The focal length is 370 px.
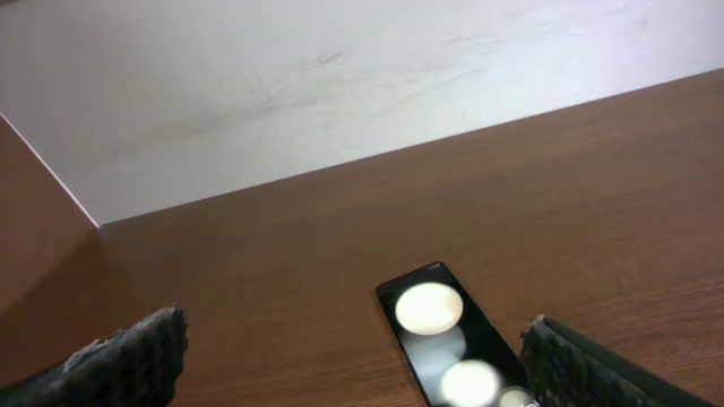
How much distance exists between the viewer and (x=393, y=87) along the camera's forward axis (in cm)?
57.3

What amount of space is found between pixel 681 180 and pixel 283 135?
52.6 cm

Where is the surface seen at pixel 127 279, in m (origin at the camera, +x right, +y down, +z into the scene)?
(-0.325, 0.104, 0.503)

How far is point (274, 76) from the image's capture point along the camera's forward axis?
565 mm

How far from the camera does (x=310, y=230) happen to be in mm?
483

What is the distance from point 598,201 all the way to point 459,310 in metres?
0.200

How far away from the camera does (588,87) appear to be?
1.877 ft

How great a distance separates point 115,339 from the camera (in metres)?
0.074

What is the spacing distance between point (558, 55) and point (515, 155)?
184mm

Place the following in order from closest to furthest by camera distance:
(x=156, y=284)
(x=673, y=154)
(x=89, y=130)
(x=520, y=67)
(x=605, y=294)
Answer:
(x=605, y=294), (x=673, y=154), (x=156, y=284), (x=520, y=67), (x=89, y=130)

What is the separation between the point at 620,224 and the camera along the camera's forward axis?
34.0 cm

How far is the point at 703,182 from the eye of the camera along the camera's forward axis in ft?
1.169

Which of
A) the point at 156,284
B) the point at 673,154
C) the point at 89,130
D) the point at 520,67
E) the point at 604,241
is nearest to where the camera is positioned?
the point at 604,241

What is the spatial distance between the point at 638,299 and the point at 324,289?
0.267 m

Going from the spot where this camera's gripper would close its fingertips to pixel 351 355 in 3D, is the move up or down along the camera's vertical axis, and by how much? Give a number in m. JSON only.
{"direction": "down", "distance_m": 0.090}

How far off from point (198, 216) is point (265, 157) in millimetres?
149

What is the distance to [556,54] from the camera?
54.8cm

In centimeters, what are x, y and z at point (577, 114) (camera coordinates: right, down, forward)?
(32.8, -13.7, 55.6)

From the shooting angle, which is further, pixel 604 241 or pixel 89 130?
pixel 89 130

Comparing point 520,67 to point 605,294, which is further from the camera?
point 520,67

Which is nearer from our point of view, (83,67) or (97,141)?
(83,67)

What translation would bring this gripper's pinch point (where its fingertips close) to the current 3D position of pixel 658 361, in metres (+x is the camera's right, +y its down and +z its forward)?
(0.189, 0.066, 0.136)

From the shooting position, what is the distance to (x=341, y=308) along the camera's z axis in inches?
13.68

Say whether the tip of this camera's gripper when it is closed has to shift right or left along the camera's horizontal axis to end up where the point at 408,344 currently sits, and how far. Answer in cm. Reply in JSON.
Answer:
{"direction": "right", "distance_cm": 3.8}

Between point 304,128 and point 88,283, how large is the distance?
0.394 metres

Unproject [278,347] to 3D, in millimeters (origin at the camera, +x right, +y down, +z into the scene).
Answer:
(-75, 128, 327)

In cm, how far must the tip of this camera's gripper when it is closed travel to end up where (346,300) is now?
26.6
